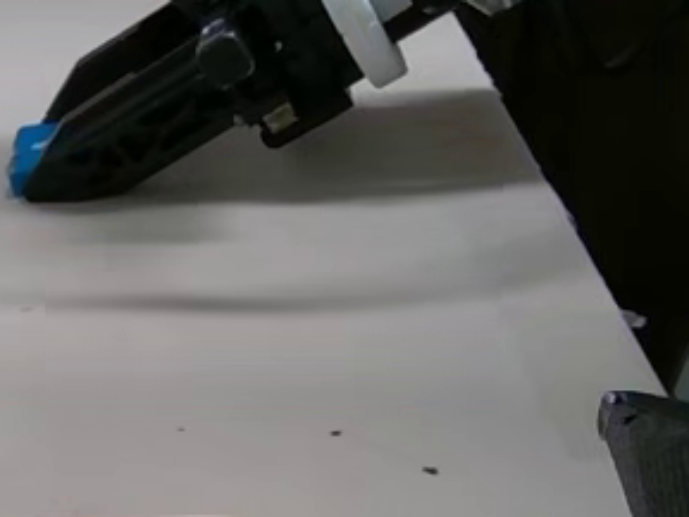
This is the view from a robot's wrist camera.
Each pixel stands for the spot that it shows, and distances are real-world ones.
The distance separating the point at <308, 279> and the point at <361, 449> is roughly 61 millimeters.
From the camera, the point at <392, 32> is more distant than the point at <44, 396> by 50 millimeters.
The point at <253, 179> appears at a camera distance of 283 millimeters.
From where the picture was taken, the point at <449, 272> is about 241 millimeters away.
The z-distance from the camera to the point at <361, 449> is 190 millimeters.
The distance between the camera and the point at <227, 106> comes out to 266 millimeters.
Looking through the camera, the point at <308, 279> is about 240 millimeters away.
